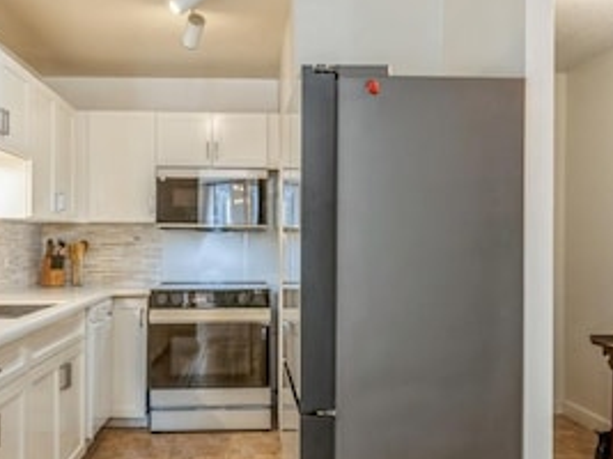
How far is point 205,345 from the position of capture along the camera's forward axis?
409 cm

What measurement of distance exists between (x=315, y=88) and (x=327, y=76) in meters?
0.06

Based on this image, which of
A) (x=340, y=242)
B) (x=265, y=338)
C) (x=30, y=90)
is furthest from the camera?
(x=265, y=338)

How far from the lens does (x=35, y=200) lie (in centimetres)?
351

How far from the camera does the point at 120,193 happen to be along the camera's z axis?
445cm

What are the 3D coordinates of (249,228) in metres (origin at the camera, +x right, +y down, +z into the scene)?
(-0.41, 0.00, 4.53)

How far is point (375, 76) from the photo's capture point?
2282 mm

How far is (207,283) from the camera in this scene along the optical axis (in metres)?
4.71

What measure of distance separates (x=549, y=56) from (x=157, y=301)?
2721 millimetres

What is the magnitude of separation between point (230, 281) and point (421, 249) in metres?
2.70

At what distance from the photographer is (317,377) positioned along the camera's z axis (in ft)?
7.36

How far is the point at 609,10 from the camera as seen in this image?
3.52m

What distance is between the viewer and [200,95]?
16.0 feet

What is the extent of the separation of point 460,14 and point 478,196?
45.2 inches

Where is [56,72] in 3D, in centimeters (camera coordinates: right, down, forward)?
(-183, -113, 471)

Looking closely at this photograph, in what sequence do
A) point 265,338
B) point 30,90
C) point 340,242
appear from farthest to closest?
point 265,338
point 30,90
point 340,242

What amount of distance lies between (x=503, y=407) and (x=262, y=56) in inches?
115

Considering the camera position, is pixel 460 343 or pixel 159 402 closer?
pixel 460 343

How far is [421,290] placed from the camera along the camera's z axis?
87.0 inches

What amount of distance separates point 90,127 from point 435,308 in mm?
3100

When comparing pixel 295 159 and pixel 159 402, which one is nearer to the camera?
pixel 295 159

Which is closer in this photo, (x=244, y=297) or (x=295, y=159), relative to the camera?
(x=295, y=159)

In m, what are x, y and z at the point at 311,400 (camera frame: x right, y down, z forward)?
(0.01, 0.59, 2.24)
